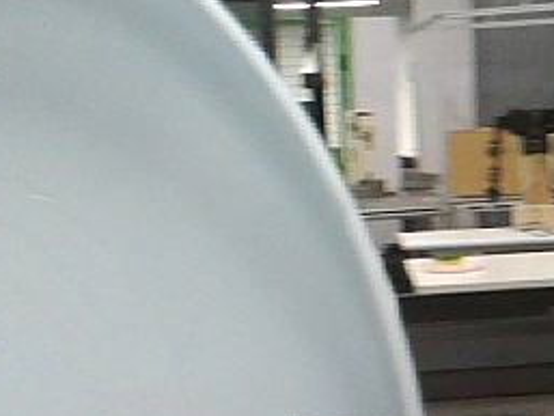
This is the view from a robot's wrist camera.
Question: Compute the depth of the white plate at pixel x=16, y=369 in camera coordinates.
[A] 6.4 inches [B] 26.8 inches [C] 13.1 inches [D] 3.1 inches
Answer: A

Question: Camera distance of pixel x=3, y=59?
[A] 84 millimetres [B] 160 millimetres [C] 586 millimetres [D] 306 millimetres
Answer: B

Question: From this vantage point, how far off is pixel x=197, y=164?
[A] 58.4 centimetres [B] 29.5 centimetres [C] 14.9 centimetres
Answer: C

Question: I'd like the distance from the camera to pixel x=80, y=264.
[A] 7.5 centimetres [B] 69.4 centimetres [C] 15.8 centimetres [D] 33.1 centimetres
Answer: C

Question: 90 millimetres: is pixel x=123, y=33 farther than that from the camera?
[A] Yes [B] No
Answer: A

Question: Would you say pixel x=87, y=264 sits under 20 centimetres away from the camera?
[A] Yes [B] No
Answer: A

